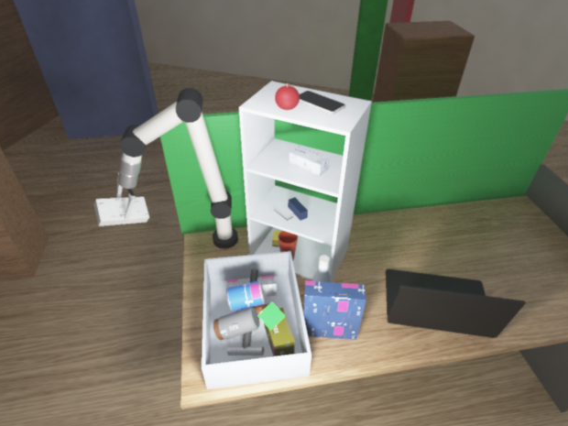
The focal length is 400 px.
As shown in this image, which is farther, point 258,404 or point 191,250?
point 258,404

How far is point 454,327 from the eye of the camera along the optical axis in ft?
4.170

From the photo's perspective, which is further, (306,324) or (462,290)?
(462,290)

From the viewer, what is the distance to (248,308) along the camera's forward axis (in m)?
1.232

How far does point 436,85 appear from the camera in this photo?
1959mm

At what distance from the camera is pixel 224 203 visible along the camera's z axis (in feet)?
4.705

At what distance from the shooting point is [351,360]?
122.0cm

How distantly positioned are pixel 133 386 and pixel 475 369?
5.410 feet

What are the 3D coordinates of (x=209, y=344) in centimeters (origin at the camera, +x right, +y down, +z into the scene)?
(-23.1, 40.6, 123.0)

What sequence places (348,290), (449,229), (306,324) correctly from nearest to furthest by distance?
(348,290), (306,324), (449,229)

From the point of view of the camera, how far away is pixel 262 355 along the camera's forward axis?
1227 millimetres

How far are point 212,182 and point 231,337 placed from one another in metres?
0.521

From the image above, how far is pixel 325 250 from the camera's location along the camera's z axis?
1561mm

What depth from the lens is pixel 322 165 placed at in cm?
121.2

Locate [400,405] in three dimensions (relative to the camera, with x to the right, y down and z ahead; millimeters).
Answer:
(533, 878, 1801)

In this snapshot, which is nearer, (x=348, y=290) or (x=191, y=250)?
(x=348, y=290)

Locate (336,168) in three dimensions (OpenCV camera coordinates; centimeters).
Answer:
(16.8, -14.3, 126.7)

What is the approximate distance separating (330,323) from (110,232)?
1.934 meters

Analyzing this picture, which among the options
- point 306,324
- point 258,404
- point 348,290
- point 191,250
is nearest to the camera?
point 348,290

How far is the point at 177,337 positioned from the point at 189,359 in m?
0.898

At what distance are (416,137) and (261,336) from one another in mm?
952

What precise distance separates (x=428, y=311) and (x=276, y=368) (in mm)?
501

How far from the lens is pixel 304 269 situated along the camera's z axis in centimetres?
148.5
